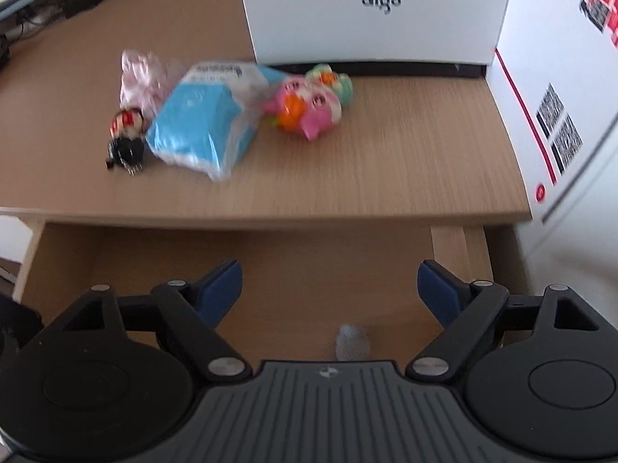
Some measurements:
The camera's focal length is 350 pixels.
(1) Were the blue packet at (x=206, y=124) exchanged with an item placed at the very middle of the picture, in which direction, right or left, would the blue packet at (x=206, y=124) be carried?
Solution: right
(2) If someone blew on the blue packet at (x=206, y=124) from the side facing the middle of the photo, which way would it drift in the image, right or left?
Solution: left
